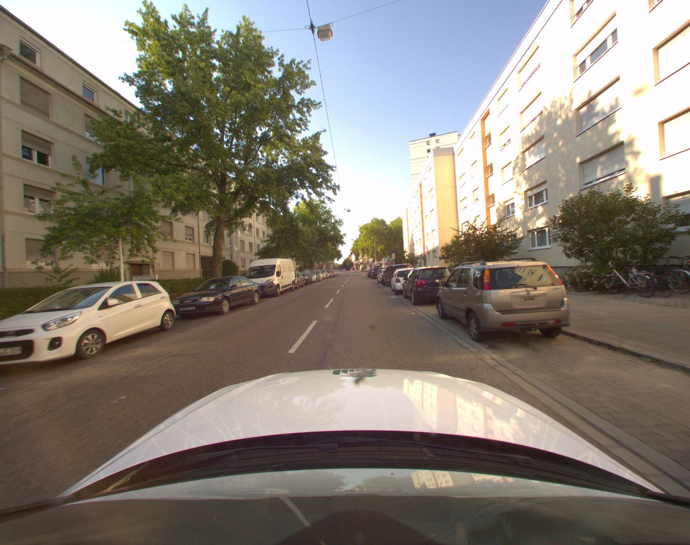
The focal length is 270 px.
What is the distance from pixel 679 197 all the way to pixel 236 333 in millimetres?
15321

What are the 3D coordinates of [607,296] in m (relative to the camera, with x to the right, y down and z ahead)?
(8.68, 0.78, 8.71)

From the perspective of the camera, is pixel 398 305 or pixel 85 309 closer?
pixel 85 309

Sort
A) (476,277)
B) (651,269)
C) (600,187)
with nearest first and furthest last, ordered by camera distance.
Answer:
(476,277) < (651,269) < (600,187)

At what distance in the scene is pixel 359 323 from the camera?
289 inches

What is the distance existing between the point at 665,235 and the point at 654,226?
175cm

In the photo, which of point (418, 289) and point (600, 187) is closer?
point (418, 289)

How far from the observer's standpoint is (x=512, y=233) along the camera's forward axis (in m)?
19.0

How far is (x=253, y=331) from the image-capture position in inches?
258

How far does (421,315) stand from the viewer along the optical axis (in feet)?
26.6

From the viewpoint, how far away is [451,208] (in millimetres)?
33197

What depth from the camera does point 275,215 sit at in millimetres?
23478

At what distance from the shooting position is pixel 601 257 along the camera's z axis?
9663 mm

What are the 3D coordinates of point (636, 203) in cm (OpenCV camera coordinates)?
(971, -226, 867)

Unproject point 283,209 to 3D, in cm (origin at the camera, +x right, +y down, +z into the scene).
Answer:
(-499, -509, 2190)

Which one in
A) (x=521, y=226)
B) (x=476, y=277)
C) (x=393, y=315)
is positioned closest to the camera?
(x=476, y=277)

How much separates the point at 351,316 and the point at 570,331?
5.27 meters

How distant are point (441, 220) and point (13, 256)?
35.5m

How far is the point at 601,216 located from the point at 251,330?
40.7 ft

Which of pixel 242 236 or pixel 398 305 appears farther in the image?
pixel 242 236

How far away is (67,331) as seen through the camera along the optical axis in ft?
16.5

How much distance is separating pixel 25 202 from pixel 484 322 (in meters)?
23.4

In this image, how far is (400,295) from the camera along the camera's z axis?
1449 cm
